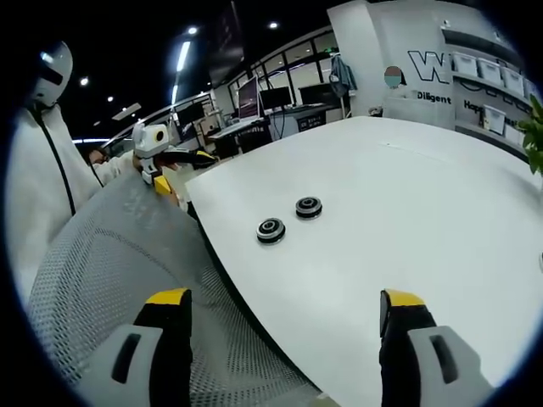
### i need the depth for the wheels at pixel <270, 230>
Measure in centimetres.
25.5 cm

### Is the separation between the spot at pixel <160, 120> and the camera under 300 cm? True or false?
False

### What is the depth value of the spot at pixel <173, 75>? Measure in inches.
113.6 in

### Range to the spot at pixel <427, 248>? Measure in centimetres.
17.2 cm

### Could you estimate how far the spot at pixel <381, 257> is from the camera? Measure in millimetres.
189 mm

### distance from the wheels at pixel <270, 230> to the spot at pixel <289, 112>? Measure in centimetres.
235.7 cm

